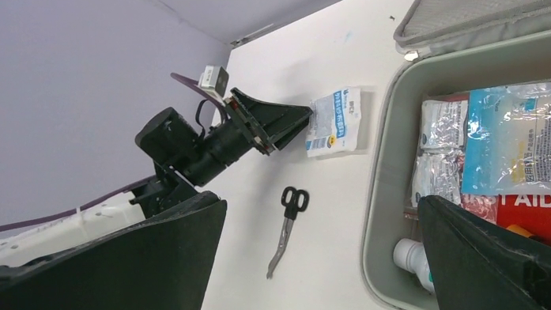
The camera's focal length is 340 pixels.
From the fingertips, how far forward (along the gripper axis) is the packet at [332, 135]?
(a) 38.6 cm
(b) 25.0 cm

(b)

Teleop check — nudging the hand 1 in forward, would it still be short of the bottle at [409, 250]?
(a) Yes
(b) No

(a)

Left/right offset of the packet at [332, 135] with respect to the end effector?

right: 1.1 cm

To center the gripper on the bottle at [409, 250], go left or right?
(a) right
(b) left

(a)

